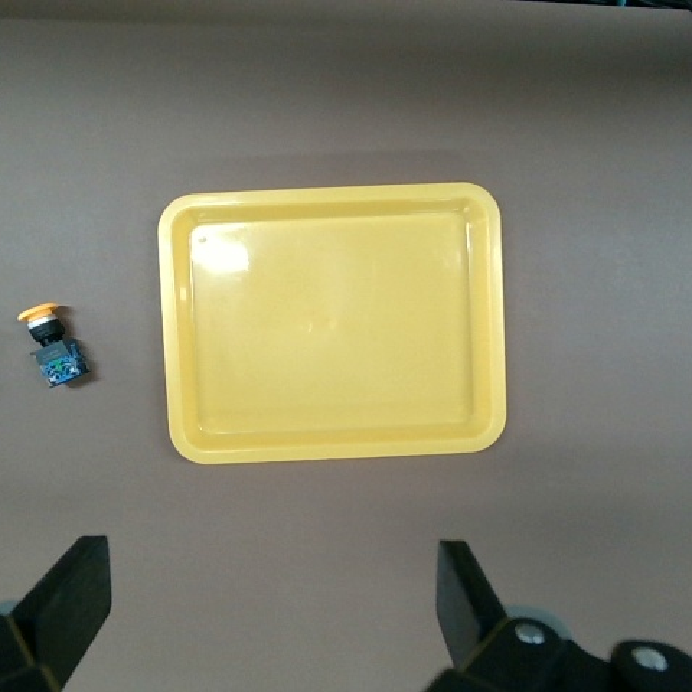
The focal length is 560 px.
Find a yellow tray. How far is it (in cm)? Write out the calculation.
Location: (327, 325)
Edges: (163, 331), (503, 315)
Size in pixels = √((503 − 163)² + (331 − 315)²) = 340 px
Physical size ≈ 33.6 cm
Depth = focal length × physical size / size in pixels = 560 × 33.6 / 340 = 55.3 cm
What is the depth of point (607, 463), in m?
0.580
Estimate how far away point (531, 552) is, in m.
0.584
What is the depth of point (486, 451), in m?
0.580
